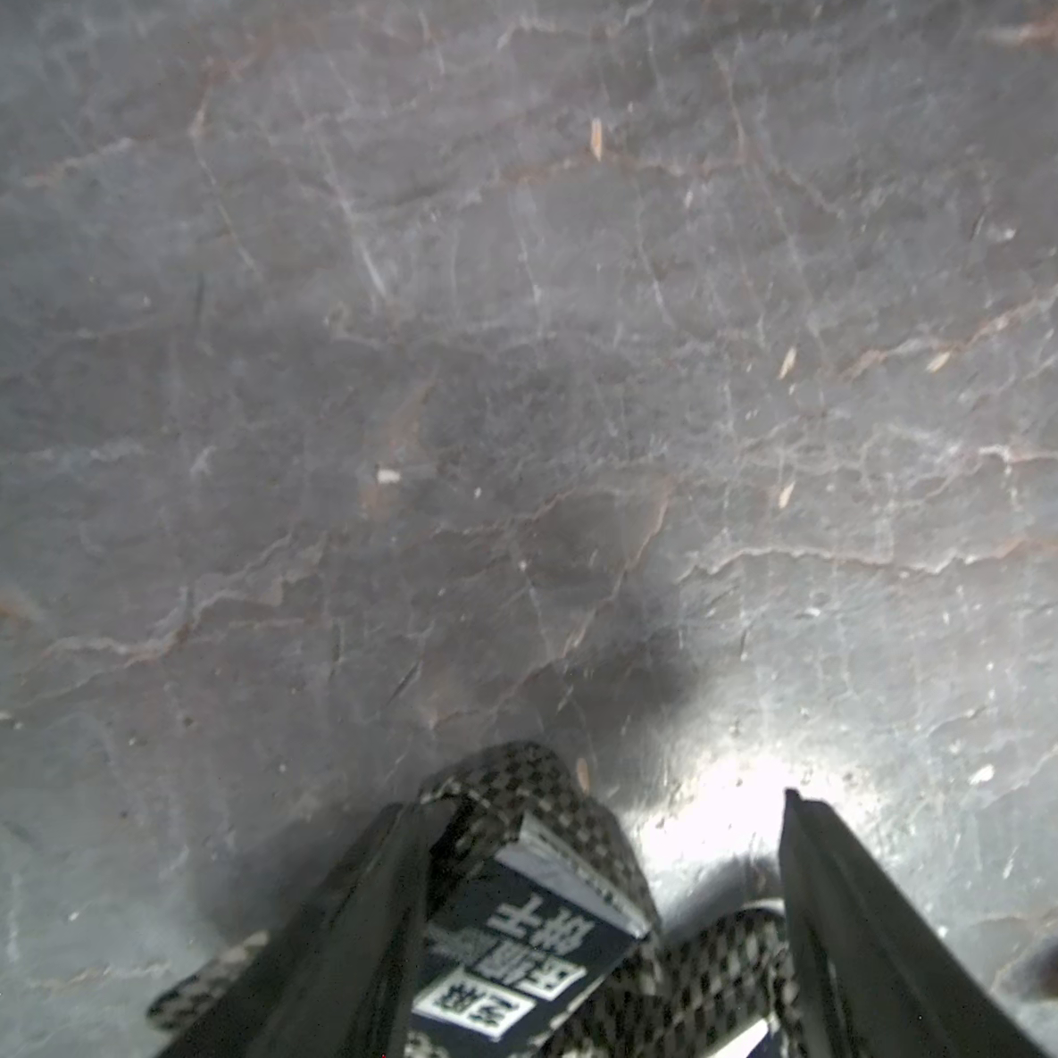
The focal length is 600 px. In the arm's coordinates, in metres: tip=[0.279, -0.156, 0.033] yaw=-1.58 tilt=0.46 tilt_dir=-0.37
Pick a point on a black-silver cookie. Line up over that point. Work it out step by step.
Black-silver cookie: pixel (525, 925)
Going straight down, the gripper lands at: (584, 810)
Gap right in the picture ≈ -0.011 m
Gap up in the picture ≈ -0.012 m
Picture right, in the arm's axes = (cos(yaw), sin(yaw)) = (cos(-1.58), sin(-1.58)) = (-0.009, -1.000)
Picture up, in the arm's axes = (-sin(yaw), cos(yaw)) = (1.000, -0.009)
Move = gap right × picture right + gap up × picture up = -0.011 × (-0.009, -1.000) + (-0.012) × (1.000, -0.009) = (-0.012, 0.011) m
New position = tip + move = (0.279, -0.156) + (-0.012, 0.011) = (0.267, -0.145) m
Length of the move = √((-0.012)² + 0.011²) = 0.016 m
Already lined up (within 0.02 m)? 0.016 < 0.02, so yes
